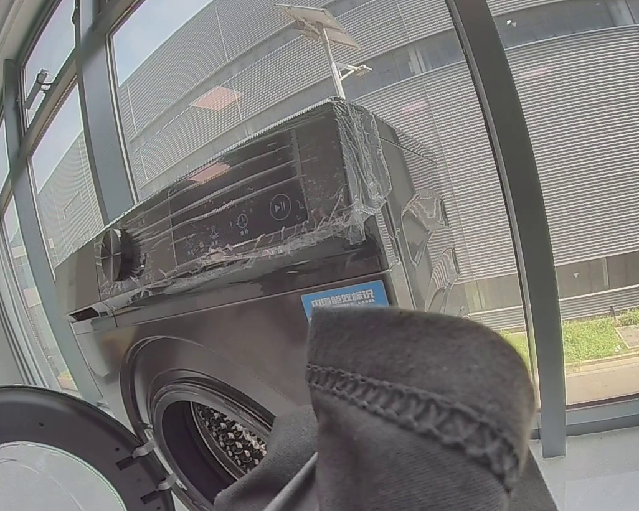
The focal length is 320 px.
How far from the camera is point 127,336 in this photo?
395 millimetres

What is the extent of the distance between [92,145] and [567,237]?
178.7cm

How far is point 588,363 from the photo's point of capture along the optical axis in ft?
2.26

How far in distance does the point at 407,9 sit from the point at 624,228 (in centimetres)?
79.0

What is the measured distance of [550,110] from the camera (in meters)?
0.60

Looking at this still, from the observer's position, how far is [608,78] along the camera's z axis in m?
0.52

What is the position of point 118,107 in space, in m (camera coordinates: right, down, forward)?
(-0.979, -0.712, 1.391)

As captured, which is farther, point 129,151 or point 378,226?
point 129,151

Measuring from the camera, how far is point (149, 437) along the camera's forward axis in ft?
1.58

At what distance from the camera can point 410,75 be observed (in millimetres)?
745

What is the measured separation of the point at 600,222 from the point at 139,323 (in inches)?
37.05

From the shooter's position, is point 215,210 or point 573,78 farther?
point 573,78

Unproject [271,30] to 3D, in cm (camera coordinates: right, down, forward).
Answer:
(-17.1, -71.5, 92.9)

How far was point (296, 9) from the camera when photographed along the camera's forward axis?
0.87 meters

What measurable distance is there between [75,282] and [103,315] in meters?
0.09

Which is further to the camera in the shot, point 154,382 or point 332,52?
point 332,52

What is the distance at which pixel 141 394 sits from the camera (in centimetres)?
44.8
